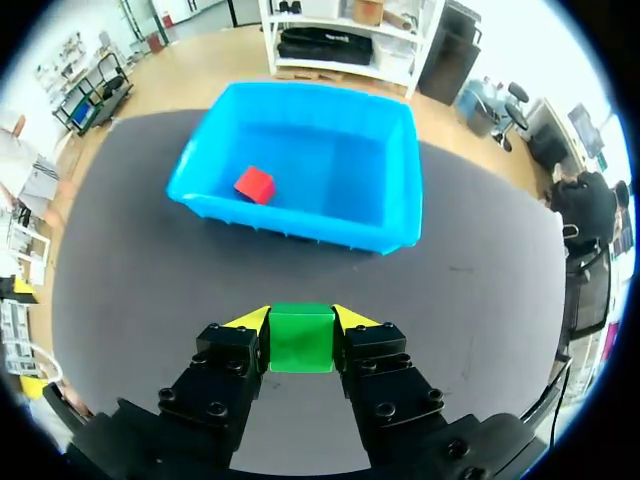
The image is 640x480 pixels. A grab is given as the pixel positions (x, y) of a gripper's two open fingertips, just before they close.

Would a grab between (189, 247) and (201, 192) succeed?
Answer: No

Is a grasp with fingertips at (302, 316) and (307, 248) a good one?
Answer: No

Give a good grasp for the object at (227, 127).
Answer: [[270, 253], [290, 198]]

